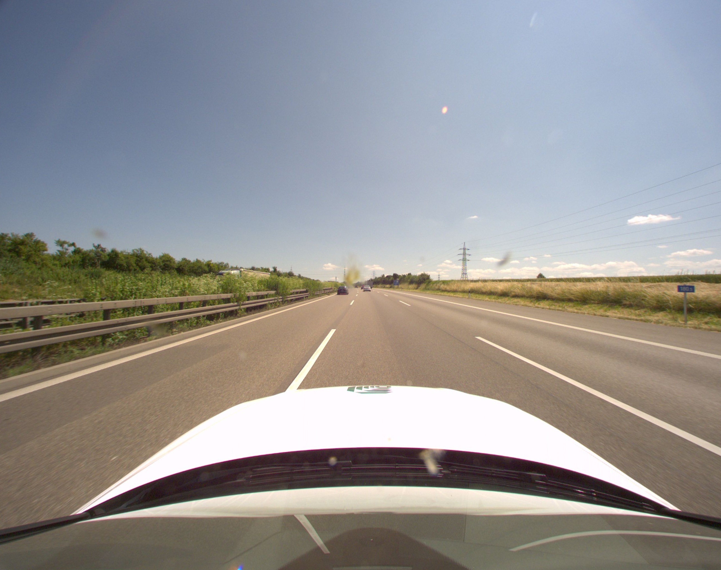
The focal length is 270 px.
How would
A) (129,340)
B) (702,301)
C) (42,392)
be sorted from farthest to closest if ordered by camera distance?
(702,301) → (129,340) → (42,392)

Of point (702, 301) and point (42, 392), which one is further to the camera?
point (702, 301)

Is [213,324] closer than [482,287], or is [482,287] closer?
[213,324]

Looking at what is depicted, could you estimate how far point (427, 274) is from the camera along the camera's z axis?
73.2 m

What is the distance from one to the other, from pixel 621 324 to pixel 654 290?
706cm

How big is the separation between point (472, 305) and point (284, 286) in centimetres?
1350

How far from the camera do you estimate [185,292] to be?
11529 mm

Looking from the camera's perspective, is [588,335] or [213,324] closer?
[588,335]

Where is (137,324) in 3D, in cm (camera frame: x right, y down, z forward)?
(-598, 107, 707)

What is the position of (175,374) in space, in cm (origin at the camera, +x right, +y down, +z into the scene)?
(-329, 156, 467)

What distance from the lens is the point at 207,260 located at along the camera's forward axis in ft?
186

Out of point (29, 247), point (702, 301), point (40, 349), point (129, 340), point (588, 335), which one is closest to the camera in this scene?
point (40, 349)

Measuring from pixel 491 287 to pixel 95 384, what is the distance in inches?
1264

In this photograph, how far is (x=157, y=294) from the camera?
986 centimetres

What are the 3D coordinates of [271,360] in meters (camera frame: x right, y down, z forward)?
(-1.92, 1.54, 5.48)

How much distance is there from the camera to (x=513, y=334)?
7.93m

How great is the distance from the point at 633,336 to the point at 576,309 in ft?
32.4

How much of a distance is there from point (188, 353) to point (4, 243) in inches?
1385

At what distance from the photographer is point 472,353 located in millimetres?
5839

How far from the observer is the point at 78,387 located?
4154mm

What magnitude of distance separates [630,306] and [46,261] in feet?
162

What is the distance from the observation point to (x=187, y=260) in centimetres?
4913

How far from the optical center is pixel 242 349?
6.40 metres
